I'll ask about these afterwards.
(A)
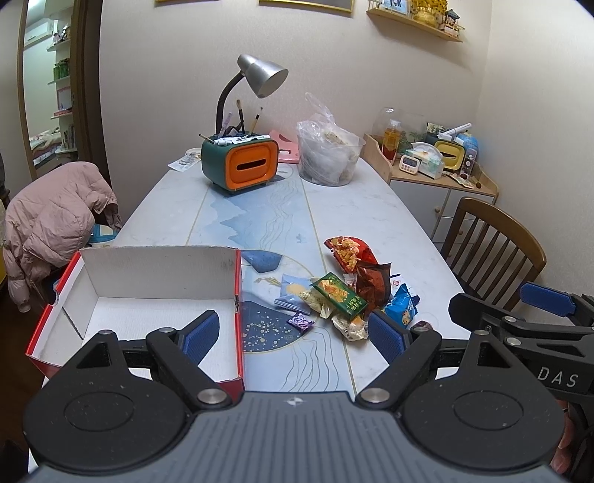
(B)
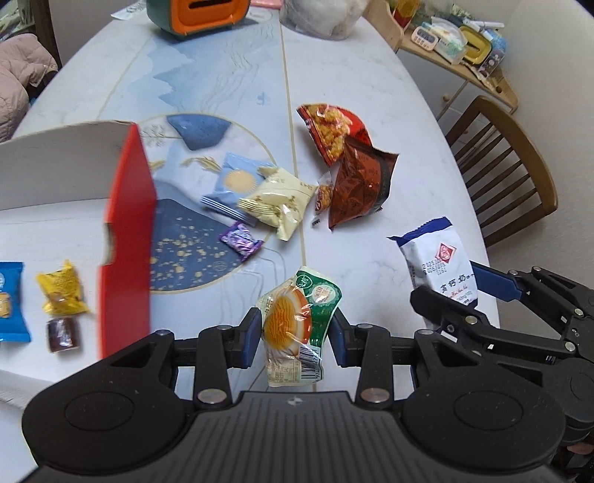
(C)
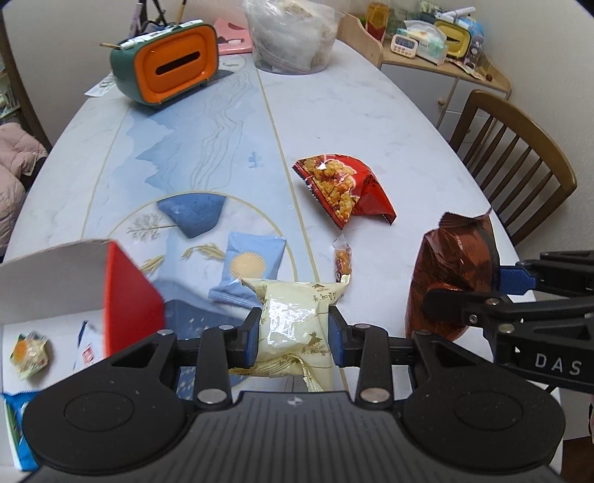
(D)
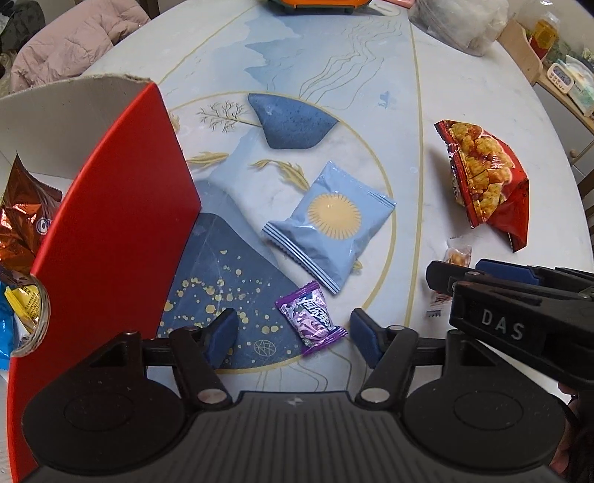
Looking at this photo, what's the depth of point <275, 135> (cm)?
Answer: 22.4cm
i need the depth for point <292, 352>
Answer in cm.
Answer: 16.0cm
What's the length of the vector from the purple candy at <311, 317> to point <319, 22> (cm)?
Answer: 43.9cm
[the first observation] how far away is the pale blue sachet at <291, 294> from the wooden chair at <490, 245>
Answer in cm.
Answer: 92.1cm
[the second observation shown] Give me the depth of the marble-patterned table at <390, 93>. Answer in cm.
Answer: 47.8cm
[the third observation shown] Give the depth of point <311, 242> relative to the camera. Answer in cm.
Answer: 30.6cm
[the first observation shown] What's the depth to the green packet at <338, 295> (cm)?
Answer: 42.3cm
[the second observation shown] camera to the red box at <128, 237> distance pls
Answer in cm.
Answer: 18.3cm
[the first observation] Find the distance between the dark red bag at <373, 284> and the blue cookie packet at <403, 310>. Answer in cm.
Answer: 6.6cm
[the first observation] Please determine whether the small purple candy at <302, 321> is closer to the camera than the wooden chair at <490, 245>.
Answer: yep
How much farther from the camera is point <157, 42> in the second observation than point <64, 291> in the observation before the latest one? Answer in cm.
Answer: 19.8cm
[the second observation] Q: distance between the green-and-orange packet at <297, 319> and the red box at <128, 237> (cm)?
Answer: 14.2cm
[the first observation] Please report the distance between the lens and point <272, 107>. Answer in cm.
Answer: 108.9cm
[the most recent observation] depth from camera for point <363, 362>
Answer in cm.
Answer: 16.0cm
